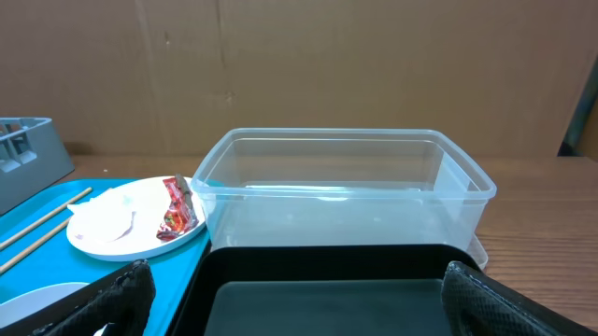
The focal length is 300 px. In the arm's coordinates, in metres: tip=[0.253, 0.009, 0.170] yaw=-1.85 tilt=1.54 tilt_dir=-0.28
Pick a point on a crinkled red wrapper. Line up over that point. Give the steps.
Crinkled red wrapper: pixel (179, 223)
Going straight down, the gripper lands: below the image
Error right in the image ≈ -0.156 m
Error up in the image ≈ 0.251 m
Image right, in the arm's axes = (cos(yaw), sin(yaw)) = (cos(-1.85), sin(-1.85)) = (-0.276, -0.961)
Image up, in the arm's axes = (-sin(yaw), cos(yaw)) = (0.961, -0.276)
Move = error right × image right + error up × image up = -0.156 × (-0.276, -0.961) + 0.251 × (0.961, -0.276) = (0.284, 0.081) m
Goal = tip + move = (0.253, 0.009) + (0.284, 0.081) = (0.537, 0.090) m
Length of the move = √(0.284² + 0.081²) = 0.295 m
Lined up before moving (within 0.02 m)? 0.295 ≥ 0.02, so no
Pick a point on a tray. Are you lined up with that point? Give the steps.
Tray: pixel (57, 265)
Going straight down, the gripper lands: below the image
Error right in the image ≈ -0.281 m
Error up in the image ≈ 0.189 m
Image right, in the arm's axes = (cos(yaw), sin(yaw)) = (cos(-1.85), sin(-1.85)) = (-0.276, -0.961)
Image up, in the arm's axes = (-sin(yaw), cos(yaw)) = (0.961, -0.276)
Move = error right × image right + error up × image up = -0.281 × (-0.276, -0.961) + 0.189 × (0.961, -0.276) = (0.259, 0.218) m
Goal = tip + move = (0.253, 0.009) + (0.259, 0.218) = (0.512, 0.227) m
Length of the move = √(0.259² + 0.218²) = 0.339 m
Lined up (within 0.02 m)? 0.339 ≥ 0.02, so no
